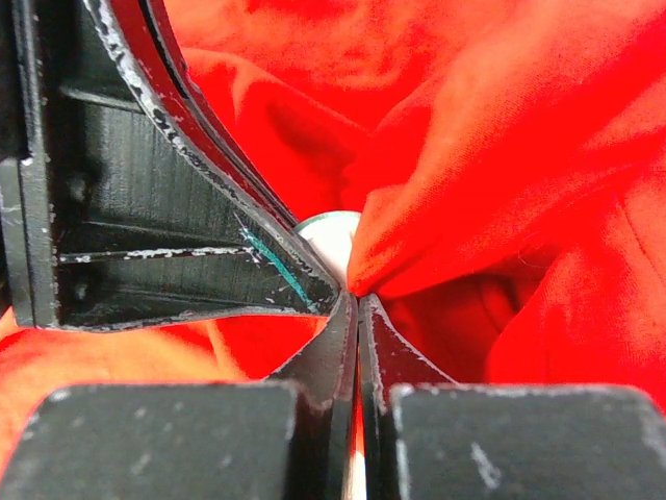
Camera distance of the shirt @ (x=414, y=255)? 14 centimeters
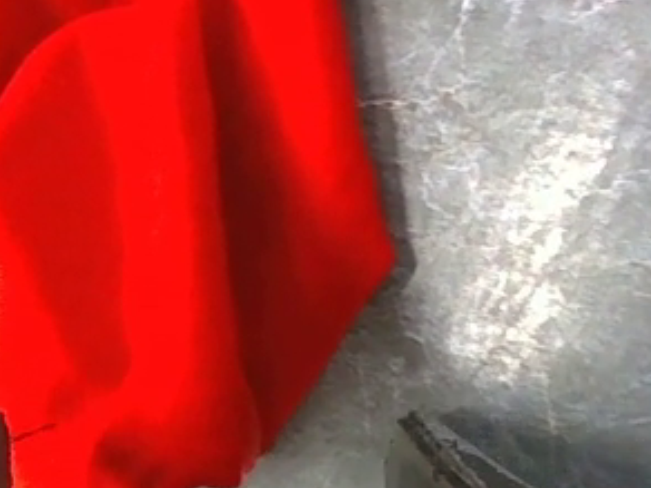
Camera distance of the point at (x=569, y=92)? 14 centimeters
